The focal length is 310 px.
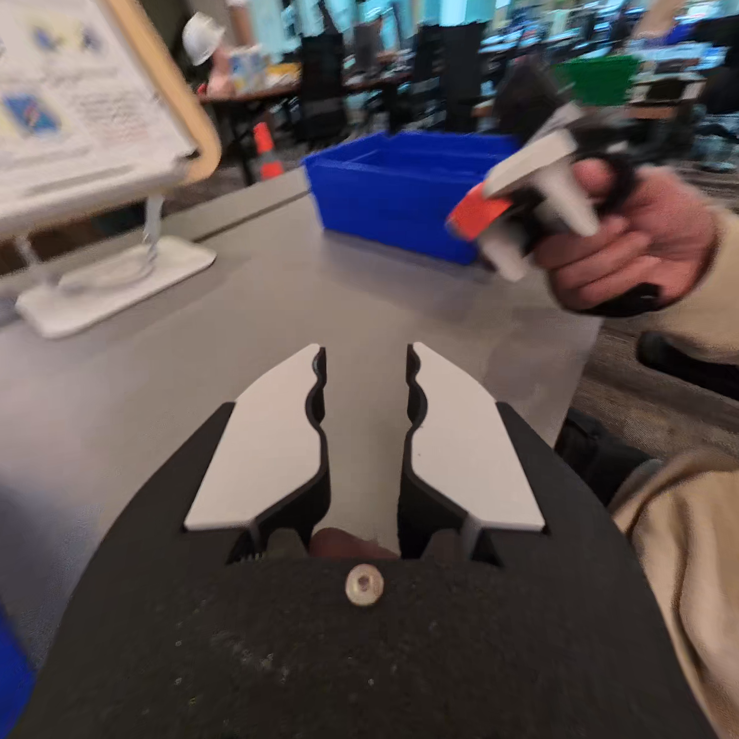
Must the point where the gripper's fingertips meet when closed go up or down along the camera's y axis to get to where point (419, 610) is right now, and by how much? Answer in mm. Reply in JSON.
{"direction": "down", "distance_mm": 45}

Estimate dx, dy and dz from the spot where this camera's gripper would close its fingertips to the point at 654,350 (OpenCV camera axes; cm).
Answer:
(31.3, -1.1, 19.6)

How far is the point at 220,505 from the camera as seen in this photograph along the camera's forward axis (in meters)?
0.064

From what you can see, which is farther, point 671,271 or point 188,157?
point 188,157

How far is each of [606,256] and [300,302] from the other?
0.962ft

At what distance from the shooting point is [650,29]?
1.595 metres

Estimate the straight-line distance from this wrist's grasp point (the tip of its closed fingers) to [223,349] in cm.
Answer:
23.5

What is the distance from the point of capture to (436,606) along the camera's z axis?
0.047 m

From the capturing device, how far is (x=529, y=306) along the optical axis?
335 mm

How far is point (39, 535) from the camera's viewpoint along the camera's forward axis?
0.203 meters

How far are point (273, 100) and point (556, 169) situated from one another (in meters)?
3.125

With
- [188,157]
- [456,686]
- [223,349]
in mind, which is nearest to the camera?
[456,686]

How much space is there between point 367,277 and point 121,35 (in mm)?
371

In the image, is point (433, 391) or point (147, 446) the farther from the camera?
point (147, 446)

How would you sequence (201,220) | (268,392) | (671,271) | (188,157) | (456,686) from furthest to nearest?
(201,220), (188,157), (671,271), (268,392), (456,686)

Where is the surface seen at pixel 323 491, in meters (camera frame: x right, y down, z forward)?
(-0.011, 0.029, 0.074)

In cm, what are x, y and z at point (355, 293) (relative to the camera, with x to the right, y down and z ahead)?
(-1.8, -9.3, 37.9)

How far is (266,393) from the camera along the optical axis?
9.6cm

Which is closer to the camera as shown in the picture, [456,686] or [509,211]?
[456,686]

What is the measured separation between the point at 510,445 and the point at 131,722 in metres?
0.080

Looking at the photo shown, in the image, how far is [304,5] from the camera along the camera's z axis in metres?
4.748

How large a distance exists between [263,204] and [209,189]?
3412 millimetres

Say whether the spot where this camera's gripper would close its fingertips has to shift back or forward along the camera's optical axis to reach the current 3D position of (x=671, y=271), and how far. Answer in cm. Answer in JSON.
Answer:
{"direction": "forward", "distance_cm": 7.6}

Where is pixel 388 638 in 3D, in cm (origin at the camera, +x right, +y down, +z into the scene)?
(0.3, 3.8, 4.3)

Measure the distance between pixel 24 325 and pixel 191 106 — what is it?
340 millimetres

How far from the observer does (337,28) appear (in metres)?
3.136

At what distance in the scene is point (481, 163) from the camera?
490 millimetres
